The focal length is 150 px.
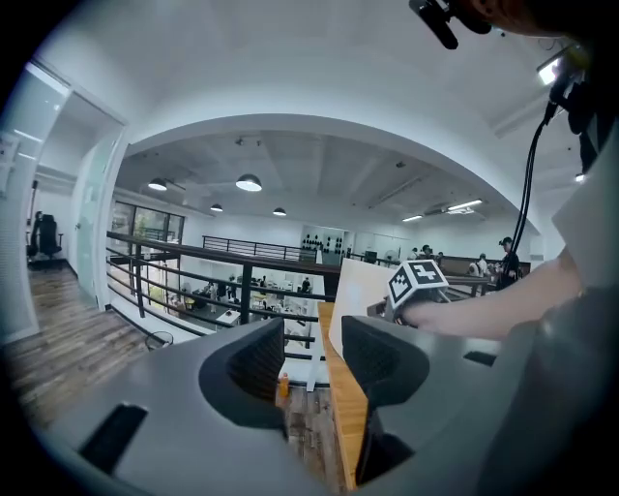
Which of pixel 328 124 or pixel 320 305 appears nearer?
pixel 320 305

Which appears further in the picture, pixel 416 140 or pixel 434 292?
pixel 416 140

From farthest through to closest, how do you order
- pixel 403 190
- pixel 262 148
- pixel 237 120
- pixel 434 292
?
pixel 403 190
pixel 262 148
pixel 237 120
pixel 434 292

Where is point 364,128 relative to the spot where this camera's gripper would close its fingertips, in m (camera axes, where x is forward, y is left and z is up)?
(0.859, -0.427, 1.021)

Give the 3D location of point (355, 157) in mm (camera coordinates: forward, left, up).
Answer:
(3351, -1143, 2293)

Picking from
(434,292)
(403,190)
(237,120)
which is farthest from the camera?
(403,190)

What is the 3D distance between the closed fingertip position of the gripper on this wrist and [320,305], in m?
0.797

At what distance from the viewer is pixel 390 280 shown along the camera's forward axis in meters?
0.270

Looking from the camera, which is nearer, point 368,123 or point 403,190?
point 368,123

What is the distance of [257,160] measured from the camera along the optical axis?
3708 mm

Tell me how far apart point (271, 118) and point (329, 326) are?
4.999 feet

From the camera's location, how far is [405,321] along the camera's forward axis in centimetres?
21.2

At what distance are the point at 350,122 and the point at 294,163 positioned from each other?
11.314 ft

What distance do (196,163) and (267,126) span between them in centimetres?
437.4

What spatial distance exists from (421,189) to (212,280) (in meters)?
5.556

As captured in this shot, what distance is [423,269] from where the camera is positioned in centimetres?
22.1

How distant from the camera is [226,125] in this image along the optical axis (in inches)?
39.38

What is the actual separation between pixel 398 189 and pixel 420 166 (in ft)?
4.482

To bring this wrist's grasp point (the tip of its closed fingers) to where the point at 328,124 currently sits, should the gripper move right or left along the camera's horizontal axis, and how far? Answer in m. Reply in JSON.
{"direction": "right", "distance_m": 0.134}

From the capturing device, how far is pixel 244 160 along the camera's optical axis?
3.695 meters

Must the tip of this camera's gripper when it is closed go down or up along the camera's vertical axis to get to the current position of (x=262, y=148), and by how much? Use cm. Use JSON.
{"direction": "up", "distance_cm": 248.5}

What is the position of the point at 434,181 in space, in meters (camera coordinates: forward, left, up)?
(3.203, -3.491, 1.829)

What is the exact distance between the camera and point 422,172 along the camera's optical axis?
3123 millimetres

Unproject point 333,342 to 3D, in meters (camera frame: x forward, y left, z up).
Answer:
(0.472, -0.080, -0.349)

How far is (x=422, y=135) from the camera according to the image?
0.955 metres

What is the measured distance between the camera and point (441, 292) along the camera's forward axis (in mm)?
191

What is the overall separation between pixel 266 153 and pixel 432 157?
3656 mm
